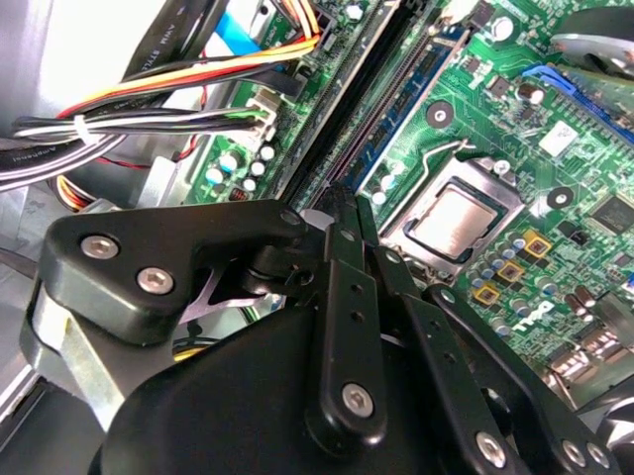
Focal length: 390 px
pixel column 556, row 167 z distance from camera (centimetres):
18.0
farthest of pixel column 271, row 218 and pixel column 289, row 357:
pixel column 271, row 218
direct distance pixel column 271, row 218–pixel column 556, row 167 (centimetres):
14.3
pixel column 150, row 40 distance from viewpoint (centimetres):
11.1
pixel column 151, row 319 depth value (centimetres):
6.9
pixel column 419, row 142 depth estimate (centimetres):
17.6
